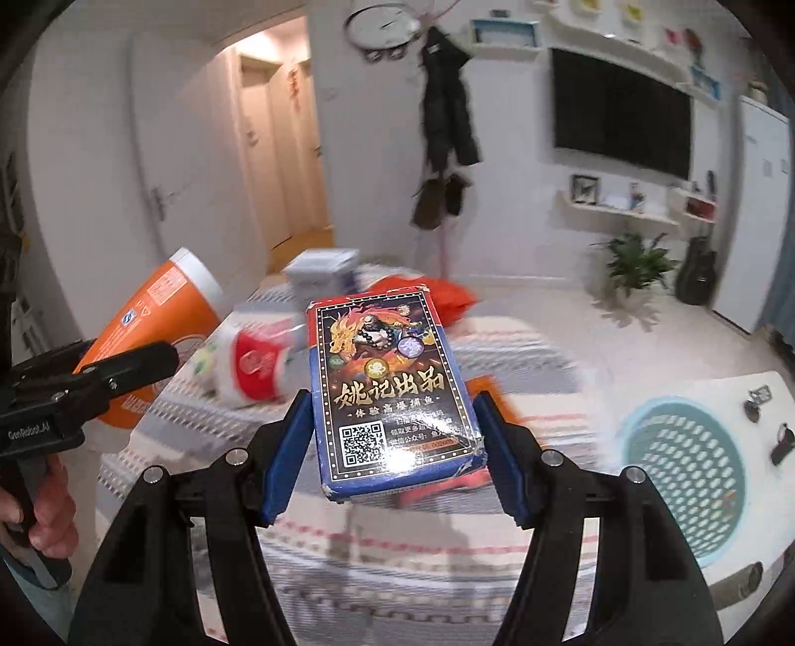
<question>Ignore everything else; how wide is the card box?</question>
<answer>That'd be about 5.5 cm.</answer>
